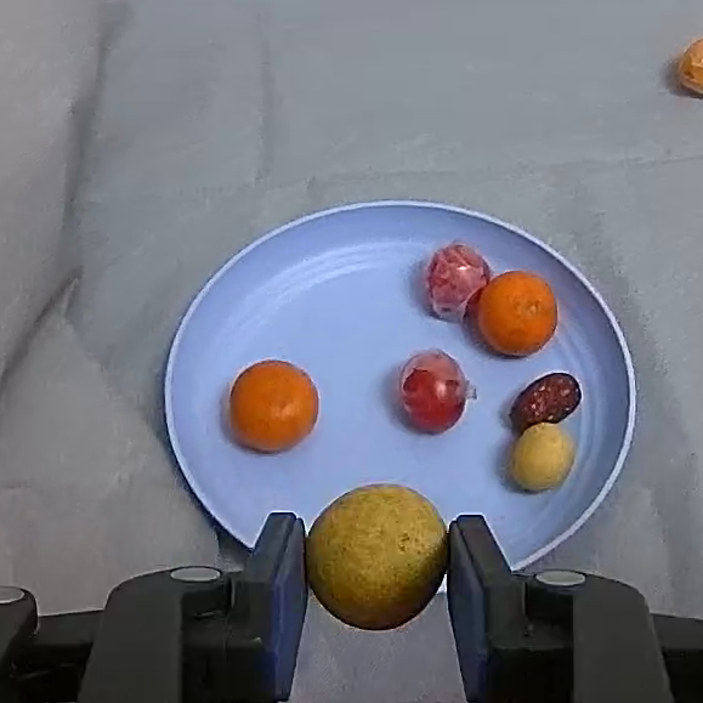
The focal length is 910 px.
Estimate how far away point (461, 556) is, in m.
0.13
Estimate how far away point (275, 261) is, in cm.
42.4
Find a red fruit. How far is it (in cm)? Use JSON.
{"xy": [438, 390], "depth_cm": 37.0}
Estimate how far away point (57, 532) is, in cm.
30.0
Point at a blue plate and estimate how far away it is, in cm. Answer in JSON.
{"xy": [323, 292], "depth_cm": 42.5}
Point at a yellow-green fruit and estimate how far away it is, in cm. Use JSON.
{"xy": [378, 544], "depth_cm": 13.3}
